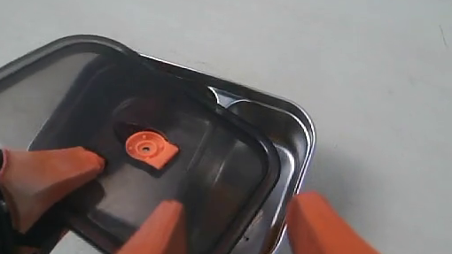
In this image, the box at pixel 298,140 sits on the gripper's right.
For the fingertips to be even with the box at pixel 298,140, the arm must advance 25.4 centimeters.
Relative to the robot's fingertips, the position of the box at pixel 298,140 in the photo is higher.
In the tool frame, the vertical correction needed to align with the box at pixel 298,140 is 8.5 centimeters down.
